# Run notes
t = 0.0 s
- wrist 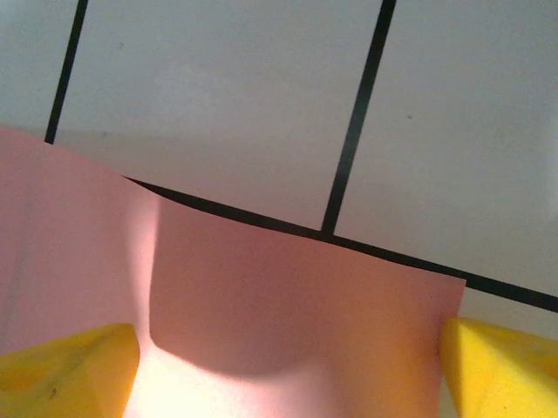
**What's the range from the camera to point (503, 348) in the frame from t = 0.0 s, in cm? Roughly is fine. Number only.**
7

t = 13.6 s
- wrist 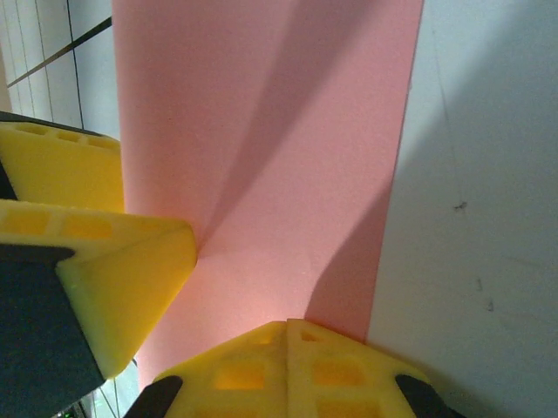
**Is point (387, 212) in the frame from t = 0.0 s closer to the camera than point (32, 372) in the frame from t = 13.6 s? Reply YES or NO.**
NO

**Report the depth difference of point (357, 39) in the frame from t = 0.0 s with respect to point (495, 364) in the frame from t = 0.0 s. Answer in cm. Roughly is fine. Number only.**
3

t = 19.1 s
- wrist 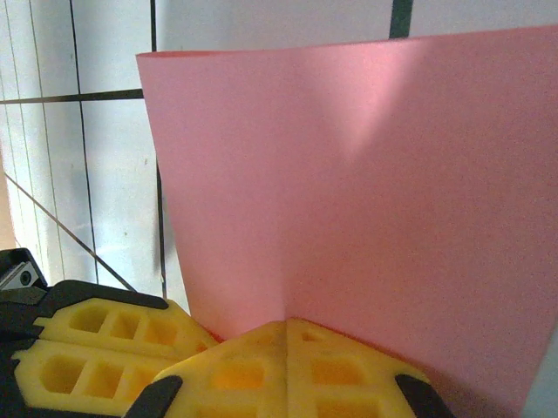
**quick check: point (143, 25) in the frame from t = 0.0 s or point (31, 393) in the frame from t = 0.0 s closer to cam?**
point (31, 393) in the frame from t = 0.0 s

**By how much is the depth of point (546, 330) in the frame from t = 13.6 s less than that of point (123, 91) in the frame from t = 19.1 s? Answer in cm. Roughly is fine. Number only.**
10

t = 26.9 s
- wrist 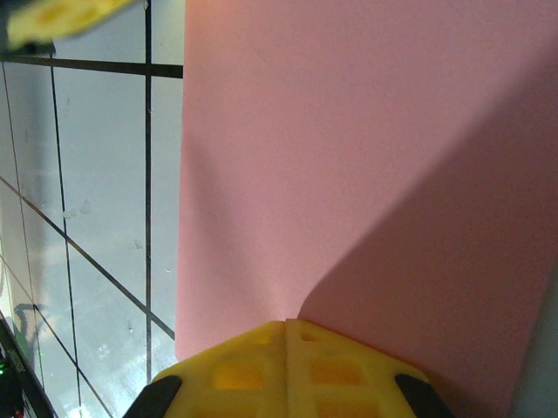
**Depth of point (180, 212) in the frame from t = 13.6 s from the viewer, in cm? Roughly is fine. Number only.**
12

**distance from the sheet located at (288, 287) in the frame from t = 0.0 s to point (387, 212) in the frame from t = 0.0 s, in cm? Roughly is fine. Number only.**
4

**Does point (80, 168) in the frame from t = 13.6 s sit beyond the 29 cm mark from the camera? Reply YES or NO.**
NO

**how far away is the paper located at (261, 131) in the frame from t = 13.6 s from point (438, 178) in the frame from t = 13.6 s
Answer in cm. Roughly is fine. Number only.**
5

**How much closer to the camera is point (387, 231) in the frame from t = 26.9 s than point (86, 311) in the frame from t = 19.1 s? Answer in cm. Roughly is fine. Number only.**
4

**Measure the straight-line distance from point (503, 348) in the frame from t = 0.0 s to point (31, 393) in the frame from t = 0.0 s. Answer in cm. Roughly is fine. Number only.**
9

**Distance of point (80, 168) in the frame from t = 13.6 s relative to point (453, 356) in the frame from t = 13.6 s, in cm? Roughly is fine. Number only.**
13

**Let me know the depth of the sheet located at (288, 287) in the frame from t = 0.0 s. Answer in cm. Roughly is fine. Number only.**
10

